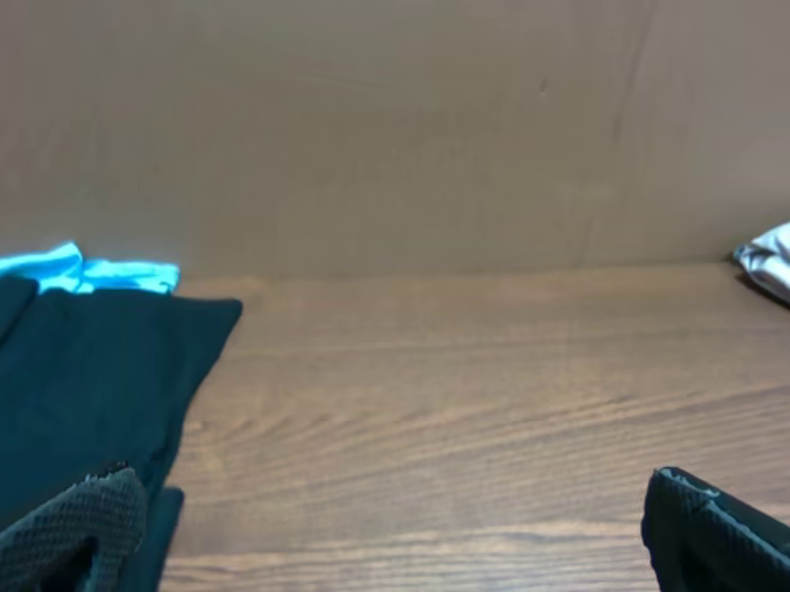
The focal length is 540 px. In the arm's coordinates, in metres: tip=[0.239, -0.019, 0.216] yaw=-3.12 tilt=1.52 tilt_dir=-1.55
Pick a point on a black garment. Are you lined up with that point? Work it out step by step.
Black garment: at (35, 392)
Going straight down, the gripper lands: below the image
Offset right in the image ≈ -0.279 m
Offset up in the image ≈ 0.268 m
Image right, in the arm's axes = (cos(yaw), sin(yaw)) = (cos(-3.12), sin(-3.12)) = (-1.000, -0.022)
Image up, in the arm's axes = (-sin(yaw), cos(yaw)) = (0.022, -1.000)
Move = offset right × image right + offset up × image up = -0.279 × (-1.000, -0.022) + 0.268 × (0.022, -1.000) = (0.285, -0.262) m
Goal = tip + move = (0.239, -0.019) + (0.285, -0.262) = (0.524, -0.281) m
Length of the move = √(0.285² + (-0.262)²) = 0.387 m
Lined up (within 0.02 m)? 0.387 ≥ 0.02, so no
